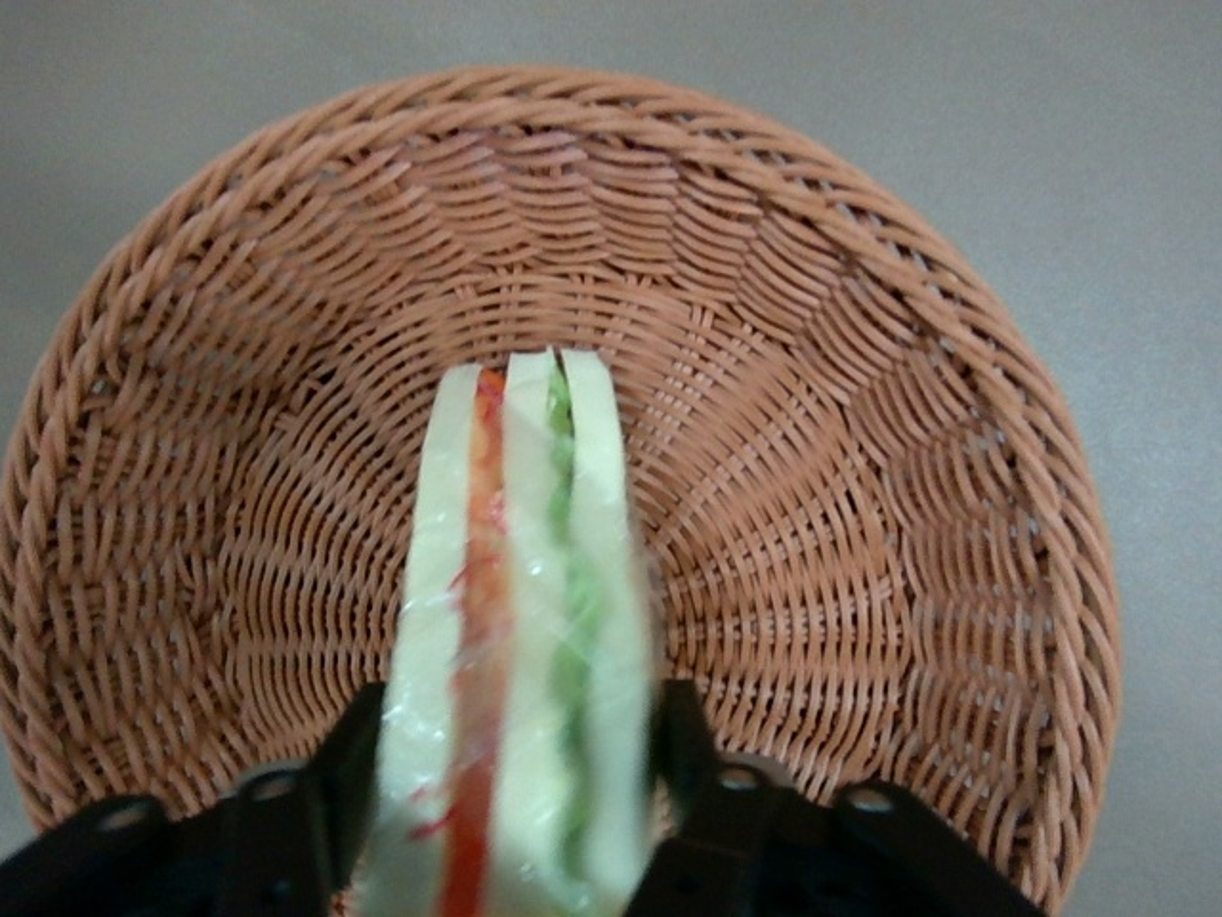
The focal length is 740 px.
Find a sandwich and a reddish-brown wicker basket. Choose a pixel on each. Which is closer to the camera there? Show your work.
Sandwich: pixel (516, 610), depth ≈ 14.1 cm
Reddish-brown wicker basket: pixel (858, 478), depth ≈ 21.2 cm
Compare the depths: 14.1 < 21.2
Answer: sandwich
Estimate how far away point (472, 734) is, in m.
0.134
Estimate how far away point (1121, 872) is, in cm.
22.9
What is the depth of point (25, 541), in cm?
19.9
